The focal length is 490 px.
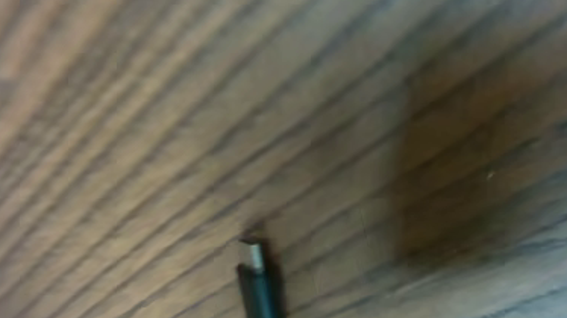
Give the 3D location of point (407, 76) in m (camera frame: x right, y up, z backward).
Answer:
(0.026, 0.017, -0.102)

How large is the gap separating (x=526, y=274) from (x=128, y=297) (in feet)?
0.353

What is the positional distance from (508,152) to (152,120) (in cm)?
8.5

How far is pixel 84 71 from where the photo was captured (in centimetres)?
13.1

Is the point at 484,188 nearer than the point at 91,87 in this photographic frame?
Yes

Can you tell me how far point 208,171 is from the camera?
125mm

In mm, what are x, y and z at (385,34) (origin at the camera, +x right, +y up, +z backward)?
(21, 26, -102)

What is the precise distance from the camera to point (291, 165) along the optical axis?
116 millimetres

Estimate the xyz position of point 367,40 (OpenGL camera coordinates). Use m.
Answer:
(0.018, 0.025, -0.104)

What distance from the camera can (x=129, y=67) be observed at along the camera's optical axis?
12.6 cm

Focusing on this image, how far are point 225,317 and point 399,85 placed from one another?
0.077m

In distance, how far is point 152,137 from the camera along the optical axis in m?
0.128

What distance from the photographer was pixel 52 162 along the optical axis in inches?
5.59

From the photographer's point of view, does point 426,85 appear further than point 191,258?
No

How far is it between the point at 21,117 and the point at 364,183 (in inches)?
3.88

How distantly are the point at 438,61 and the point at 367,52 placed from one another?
0.015 metres

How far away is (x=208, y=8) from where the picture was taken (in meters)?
0.115

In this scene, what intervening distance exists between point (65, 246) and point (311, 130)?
0.086 m

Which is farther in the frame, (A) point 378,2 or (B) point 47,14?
(B) point 47,14

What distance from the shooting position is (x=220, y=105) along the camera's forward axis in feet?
0.391

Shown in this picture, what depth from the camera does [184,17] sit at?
0.385 ft
